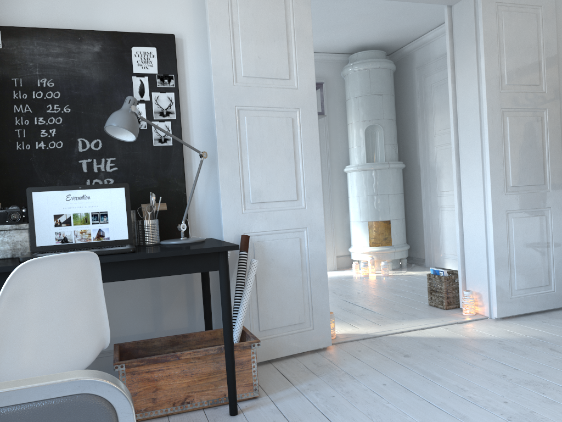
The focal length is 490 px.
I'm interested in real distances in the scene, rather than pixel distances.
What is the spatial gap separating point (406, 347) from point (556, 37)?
8.30ft

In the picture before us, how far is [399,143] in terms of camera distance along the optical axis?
6.64 metres

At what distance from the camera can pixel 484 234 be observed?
3502 mm

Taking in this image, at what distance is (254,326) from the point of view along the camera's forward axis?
280 centimetres

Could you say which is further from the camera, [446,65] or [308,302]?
[446,65]

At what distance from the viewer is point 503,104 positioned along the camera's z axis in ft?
11.2

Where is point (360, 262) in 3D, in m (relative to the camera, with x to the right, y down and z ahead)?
(1.02, 0.55, 6.28)

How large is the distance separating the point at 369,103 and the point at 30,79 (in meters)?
4.28

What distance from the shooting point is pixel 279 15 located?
2.86m

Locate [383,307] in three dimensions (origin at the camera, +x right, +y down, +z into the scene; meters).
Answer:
(0.86, 0.73, 4.07)

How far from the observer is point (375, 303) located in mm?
4266

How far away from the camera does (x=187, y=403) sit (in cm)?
222

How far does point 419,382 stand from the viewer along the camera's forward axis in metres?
2.40

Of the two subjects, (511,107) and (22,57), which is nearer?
(22,57)

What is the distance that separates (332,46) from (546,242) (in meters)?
3.62

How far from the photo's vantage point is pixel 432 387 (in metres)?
2.33

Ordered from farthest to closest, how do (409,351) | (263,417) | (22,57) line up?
(409,351), (22,57), (263,417)

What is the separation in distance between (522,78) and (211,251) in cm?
270

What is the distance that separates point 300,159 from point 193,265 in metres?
1.12

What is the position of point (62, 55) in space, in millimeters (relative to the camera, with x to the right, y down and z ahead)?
(-1139, -859, 2541)

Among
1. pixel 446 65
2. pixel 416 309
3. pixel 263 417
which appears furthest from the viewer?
pixel 446 65

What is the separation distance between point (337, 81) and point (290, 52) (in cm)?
368

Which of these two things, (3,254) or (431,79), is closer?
(3,254)
